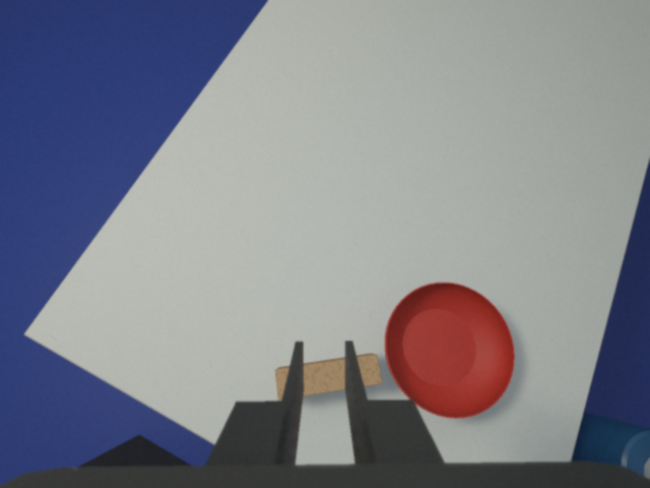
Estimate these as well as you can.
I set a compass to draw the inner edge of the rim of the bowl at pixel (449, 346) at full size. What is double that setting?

About 14.3 centimeters

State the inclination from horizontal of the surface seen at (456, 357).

About 0 deg

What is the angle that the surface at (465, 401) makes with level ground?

About 46 deg

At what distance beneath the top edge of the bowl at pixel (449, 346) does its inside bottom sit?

About 3.3 centimeters

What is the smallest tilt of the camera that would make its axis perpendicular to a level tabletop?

About 16 deg

